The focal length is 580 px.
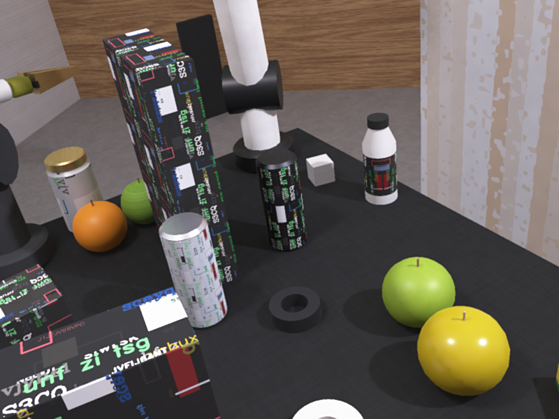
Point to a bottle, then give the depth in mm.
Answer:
(379, 160), 823 mm

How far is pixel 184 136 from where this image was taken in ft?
2.076

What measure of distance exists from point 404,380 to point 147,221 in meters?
0.468

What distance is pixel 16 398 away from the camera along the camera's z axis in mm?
344

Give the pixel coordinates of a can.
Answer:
[281,199]

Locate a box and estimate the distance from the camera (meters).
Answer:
(171, 135), 0.626 meters

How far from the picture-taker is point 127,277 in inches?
31.14

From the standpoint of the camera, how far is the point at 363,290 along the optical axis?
27.71 inches

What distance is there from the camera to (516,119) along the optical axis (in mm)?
1086

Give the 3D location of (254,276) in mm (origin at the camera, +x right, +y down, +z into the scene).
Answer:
(-32, 87, 756)

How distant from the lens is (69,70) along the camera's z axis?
1186 mm

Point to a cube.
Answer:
(320, 170)

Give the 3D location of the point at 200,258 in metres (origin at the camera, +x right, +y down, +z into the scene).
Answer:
(-0.086, 0.054, 0.633)

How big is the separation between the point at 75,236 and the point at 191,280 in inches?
10.58

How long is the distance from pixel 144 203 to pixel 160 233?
0.247 meters

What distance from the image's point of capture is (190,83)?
24.03 inches

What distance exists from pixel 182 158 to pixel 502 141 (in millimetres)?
739

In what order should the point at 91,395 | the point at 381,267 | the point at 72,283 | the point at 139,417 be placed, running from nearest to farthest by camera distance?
the point at 91,395 < the point at 139,417 < the point at 381,267 < the point at 72,283

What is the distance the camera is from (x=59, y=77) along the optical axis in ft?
3.820

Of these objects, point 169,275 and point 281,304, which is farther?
point 169,275

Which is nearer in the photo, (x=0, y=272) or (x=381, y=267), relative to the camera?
(x=381, y=267)
